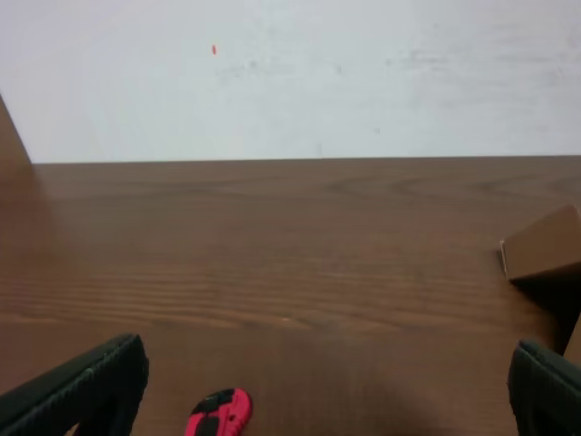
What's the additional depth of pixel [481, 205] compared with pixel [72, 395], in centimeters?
About 38.3 centimeters.

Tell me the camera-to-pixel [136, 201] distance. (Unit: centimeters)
Pixel [136, 201] sits about 55.1 centimeters away.

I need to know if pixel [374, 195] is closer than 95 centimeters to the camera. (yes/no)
yes

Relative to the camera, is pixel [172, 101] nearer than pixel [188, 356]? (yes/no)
no

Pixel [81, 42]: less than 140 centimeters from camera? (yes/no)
yes

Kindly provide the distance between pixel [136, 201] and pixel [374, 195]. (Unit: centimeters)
Roughly 32.0 centimeters in a straight line.

